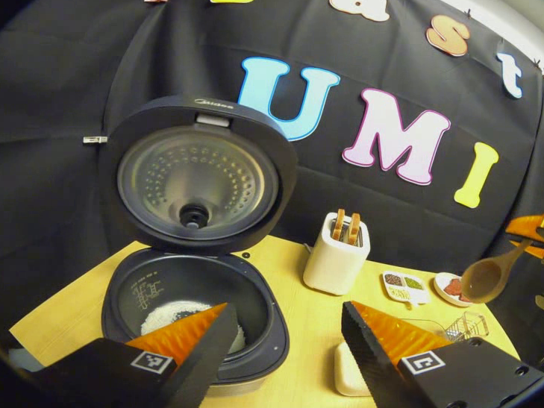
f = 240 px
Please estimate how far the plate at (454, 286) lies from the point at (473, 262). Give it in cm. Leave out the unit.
37.0

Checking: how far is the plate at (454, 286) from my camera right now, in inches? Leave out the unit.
23.1

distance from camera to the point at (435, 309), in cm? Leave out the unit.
51.0

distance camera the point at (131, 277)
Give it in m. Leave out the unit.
0.270

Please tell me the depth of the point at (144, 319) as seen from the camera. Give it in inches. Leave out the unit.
11.6

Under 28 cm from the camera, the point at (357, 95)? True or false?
False

